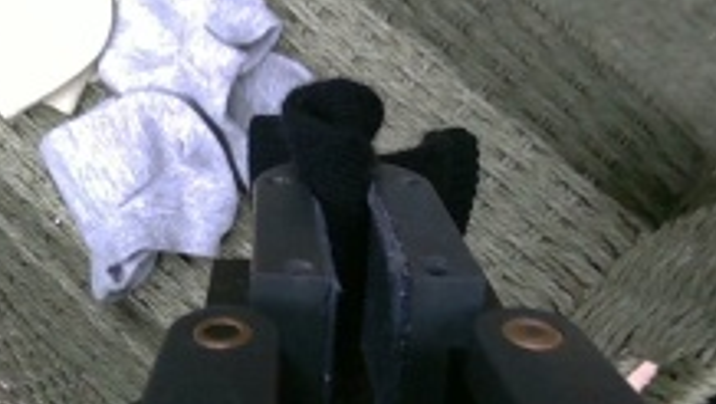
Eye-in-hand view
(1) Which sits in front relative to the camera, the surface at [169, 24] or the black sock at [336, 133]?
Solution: the black sock at [336, 133]
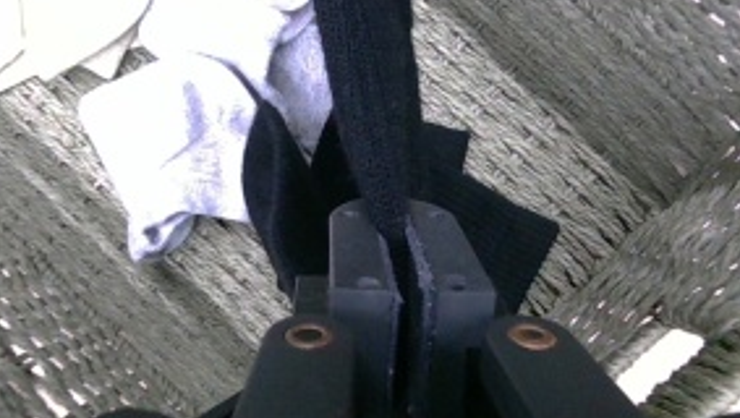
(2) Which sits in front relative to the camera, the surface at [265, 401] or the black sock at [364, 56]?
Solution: the surface at [265, 401]
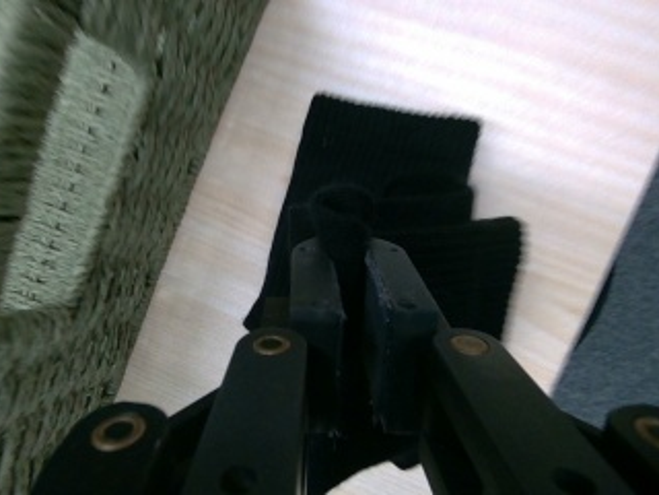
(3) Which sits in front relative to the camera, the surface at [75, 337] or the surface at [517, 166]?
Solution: the surface at [75, 337]
